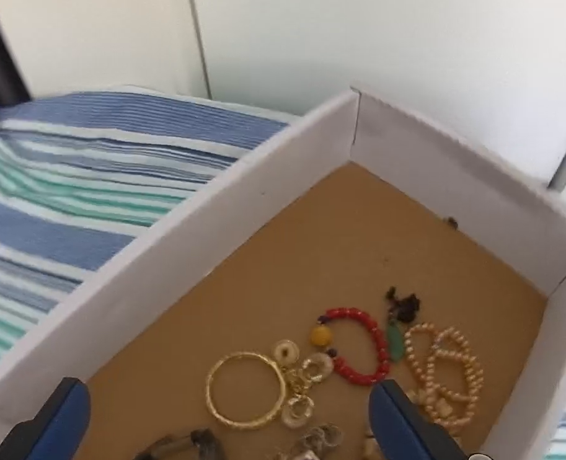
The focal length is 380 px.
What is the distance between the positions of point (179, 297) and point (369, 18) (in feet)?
1.172

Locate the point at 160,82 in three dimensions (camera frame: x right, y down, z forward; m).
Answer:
(-0.146, -0.190, 0.438)

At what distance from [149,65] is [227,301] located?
0.302m

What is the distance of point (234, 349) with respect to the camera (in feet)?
1.019

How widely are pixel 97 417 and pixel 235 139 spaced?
0.338 metres

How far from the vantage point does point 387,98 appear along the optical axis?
0.379m

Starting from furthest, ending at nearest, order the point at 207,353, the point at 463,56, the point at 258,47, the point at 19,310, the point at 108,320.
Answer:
the point at 258,47
the point at 463,56
the point at 19,310
the point at 207,353
the point at 108,320

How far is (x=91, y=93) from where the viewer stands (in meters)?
0.437

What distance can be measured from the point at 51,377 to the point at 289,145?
282 millimetres

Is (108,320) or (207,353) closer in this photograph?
(108,320)

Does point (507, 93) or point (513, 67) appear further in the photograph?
point (507, 93)

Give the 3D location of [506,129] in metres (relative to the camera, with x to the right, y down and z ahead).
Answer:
(0.291, -0.136, 0.422)

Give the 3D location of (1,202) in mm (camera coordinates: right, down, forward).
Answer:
(-357, -48, 395)

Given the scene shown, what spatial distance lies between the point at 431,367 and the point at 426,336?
0.107ft

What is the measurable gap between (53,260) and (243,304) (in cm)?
22.9

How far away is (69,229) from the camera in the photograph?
0.399 m

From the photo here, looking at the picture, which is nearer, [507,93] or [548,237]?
[548,237]

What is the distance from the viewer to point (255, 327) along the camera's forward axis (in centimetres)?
32.4

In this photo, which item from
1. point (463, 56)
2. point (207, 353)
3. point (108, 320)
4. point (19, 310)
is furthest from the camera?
point (463, 56)

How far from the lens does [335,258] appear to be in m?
0.370

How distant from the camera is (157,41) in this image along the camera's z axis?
395 mm

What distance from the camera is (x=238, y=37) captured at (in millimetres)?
423

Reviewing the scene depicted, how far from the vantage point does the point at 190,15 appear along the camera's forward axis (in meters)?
0.403
